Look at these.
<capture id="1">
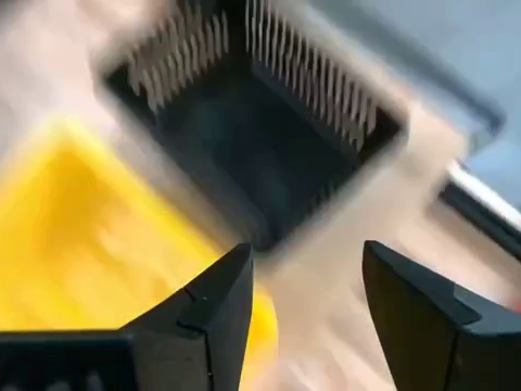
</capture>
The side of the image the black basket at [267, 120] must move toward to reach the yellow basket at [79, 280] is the left.
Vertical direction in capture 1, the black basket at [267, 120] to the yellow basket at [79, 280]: down.
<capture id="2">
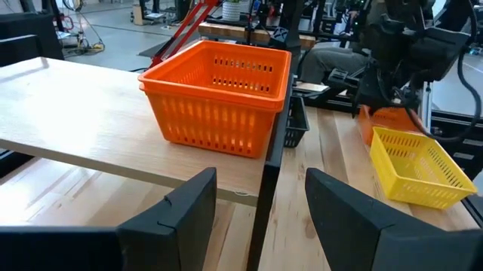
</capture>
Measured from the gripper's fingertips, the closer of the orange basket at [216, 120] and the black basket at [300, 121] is the orange basket.
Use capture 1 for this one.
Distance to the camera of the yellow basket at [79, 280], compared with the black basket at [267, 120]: closer.
